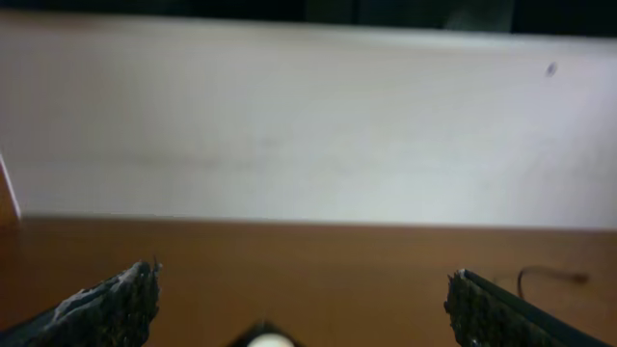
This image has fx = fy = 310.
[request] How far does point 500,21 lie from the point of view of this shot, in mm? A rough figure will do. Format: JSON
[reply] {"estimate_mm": 613}
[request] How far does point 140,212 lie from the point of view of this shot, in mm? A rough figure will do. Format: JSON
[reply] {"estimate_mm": 655}
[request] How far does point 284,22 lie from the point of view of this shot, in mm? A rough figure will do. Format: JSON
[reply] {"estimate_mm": 597}
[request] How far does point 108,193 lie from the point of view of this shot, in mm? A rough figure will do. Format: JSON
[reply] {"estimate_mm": 640}
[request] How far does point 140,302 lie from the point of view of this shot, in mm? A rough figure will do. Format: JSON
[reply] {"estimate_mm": 93}
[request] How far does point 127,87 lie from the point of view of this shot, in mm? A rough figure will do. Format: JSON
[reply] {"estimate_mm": 576}
